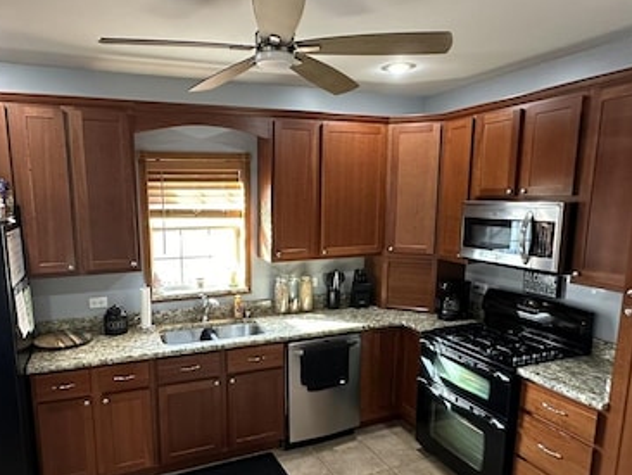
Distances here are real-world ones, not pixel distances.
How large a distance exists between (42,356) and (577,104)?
11.3ft

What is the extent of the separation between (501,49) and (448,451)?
2.56 metres

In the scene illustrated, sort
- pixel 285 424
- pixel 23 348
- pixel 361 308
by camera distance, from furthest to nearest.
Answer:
pixel 361 308 → pixel 285 424 → pixel 23 348

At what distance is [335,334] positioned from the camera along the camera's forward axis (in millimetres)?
3300

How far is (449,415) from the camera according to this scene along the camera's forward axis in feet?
9.75

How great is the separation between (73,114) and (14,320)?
1327mm

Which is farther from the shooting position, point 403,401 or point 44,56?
point 403,401

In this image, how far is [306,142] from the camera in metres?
3.50

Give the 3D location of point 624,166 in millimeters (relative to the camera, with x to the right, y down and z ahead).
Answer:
(1547, -345, 2462)

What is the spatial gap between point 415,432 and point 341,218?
5.70 feet

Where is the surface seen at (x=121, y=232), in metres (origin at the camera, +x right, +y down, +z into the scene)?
(-1.33, -0.03, 2.95)

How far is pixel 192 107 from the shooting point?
10.2 ft

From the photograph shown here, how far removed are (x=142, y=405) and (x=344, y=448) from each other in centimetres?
153

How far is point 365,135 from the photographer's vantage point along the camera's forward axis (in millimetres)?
3697

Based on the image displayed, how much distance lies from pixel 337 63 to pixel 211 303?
1.98 m

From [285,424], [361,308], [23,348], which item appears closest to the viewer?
[23,348]

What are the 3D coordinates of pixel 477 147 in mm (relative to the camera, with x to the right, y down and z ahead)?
(1093, -603, 3267)

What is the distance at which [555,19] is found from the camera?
2.42 m

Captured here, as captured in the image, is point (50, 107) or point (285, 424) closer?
point (50, 107)

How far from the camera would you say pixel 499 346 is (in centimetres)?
289

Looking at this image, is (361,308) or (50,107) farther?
(361,308)

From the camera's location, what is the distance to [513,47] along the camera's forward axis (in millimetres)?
2850

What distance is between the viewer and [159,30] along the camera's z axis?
2.34m
